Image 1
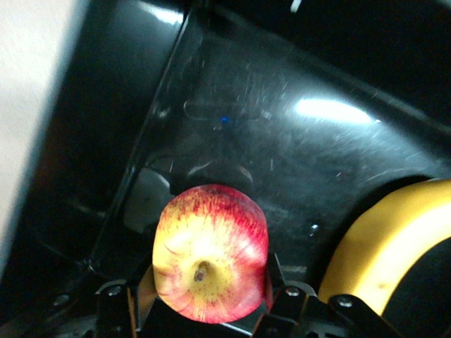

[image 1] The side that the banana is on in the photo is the right.
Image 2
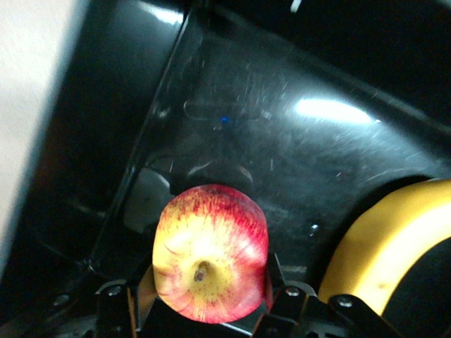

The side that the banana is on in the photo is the right.
